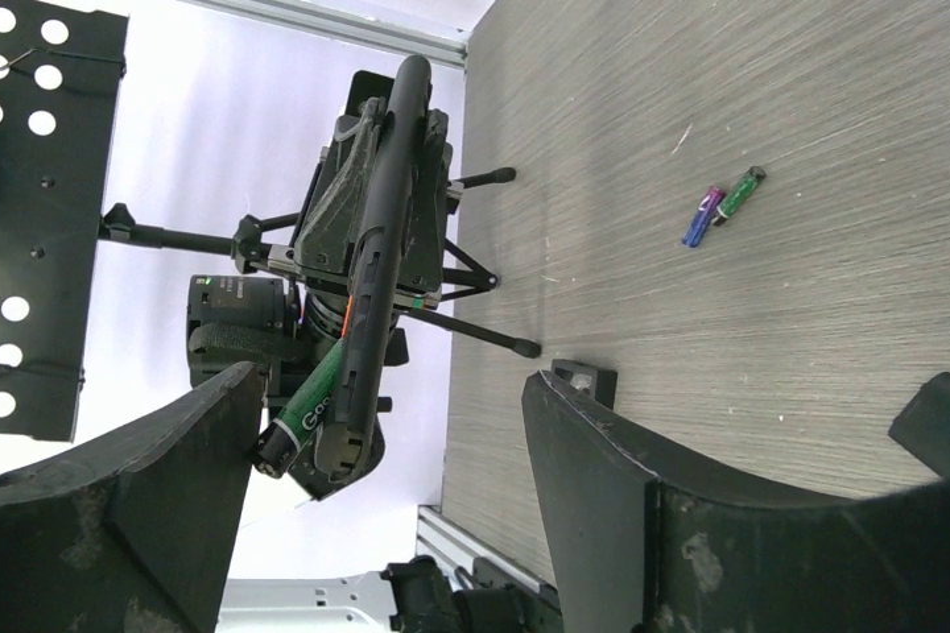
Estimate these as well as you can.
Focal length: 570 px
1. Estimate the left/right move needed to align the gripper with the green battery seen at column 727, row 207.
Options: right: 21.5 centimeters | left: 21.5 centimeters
right: 21.5 centimeters
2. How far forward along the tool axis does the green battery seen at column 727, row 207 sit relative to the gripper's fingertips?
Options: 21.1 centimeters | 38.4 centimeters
21.1 centimeters
